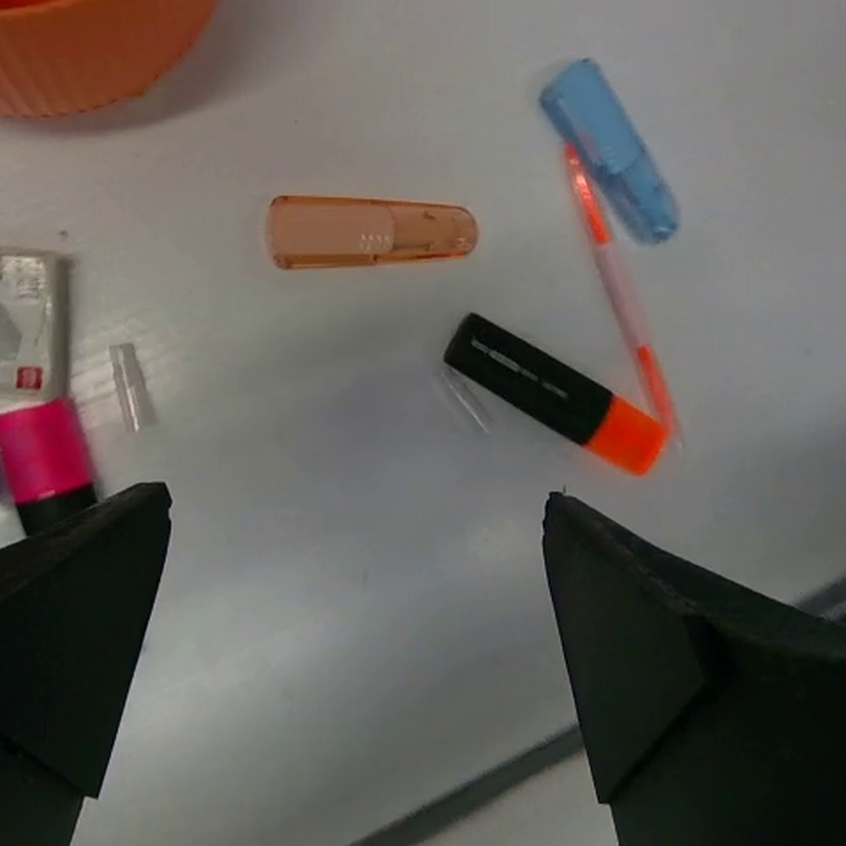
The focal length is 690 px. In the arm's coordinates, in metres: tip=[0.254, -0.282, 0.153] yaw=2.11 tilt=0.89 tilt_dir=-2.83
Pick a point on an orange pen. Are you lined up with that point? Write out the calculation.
Orange pen: at (615, 277)
Going straight down, the gripper lands at: (275, 462)
Offset right in the picture ≈ 0.149 m
Offset up in the picture ≈ 0.081 m
Picture right, in the arm's axes = (cos(yaw), sin(yaw)) = (cos(2.11), sin(2.11)) = (-0.513, 0.858)
Picture up, in the arm's axes = (-sin(yaw), cos(yaw)) = (-0.858, -0.513)
Move = offset right · picture right + offset up · picture up = 0.149 · (-0.513, 0.858) + 0.081 · (-0.858, -0.513) = (-0.146, 0.086) m
Target = tip + move = (0.254, -0.282) + (-0.146, 0.086) = (0.108, -0.196) m
Length of the move = √((-0.146)² + 0.086²) = 0.169 m
Lined up (within 0.02 m)? 0.169 ≥ 0.02, so no
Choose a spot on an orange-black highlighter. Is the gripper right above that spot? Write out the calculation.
Orange-black highlighter: at (580, 409)
Going straight down, the gripper lands at: (275, 462)
Offset right in the picture ≈ 0.126 m
Offset up in the picture ≈ 0.022 m
Picture right, in the arm's axes = (cos(yaw), sin(yaw)) = (cos(2.11), sin(2.11)) = (-0.513, 0.858)
Picture up, in the arm's axes = (-sin(yaw), cos(yaw)) = (-0.858, -0.513)
Move = offset right · picture right + offset up · picture up = 0.126 · (-0.513, 0.858) + 0.022 · (-0.858, -0.513) = (-0.084, 0.097) m
Target = tip + move = (0.254, -0.282) + (-0.084, 0.097) = (0.170, -0.185) m
Length of the move = √((-0.084)² + 0.097²) = 0.128 m
Lined up (within 0.02 m)? 0.128 ≥ 0.02, so no
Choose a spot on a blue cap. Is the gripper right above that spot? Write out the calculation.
Blue cap: at (587, 115)
Going straight down, the gripper lands at: (275, 462)
Offset right in the picture ≈ 0.127 m
Offset up in the picture ≈ 0.146 m
Picture right, in the arm's axes = (cos(yaw), sin(yaw)) = (cos(2.11), sin(2.11)) = (-0.513, 0.858)
Picture up, in the arm's axes = (-sin(yaw), cos(yaw)) = (-0.858, -0.513)
Move = offset right · picture right + offset up · picture up = 0.127 · (-0.513, 0.858) + 0.146 · (-0.858, -0.513) = (-0.190, 0.034) m
Target = tip + move = (0.254, -0.282) + (-0.190, 0.034) = (0.064, -0.248) m
Length of the move = √((-0.190)² + 0.034²) = 0.193 m
Lined up (within 0.02 m)? 0.193 ≥ 0.02, so no
